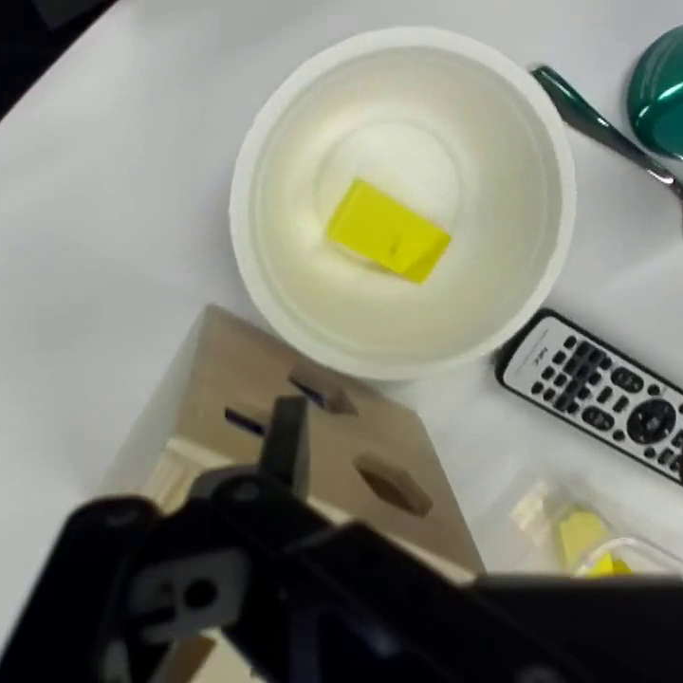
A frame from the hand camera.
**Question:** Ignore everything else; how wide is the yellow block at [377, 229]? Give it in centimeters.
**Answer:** 3.1 centimeters

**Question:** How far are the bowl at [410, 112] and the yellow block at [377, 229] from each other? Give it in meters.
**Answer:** 0.059 meters

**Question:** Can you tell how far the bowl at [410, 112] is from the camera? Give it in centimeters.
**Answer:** 34.5 centimeters

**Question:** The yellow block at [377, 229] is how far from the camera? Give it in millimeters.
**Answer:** 357 millimeters

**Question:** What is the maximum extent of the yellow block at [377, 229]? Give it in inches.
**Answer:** 2.4 inches

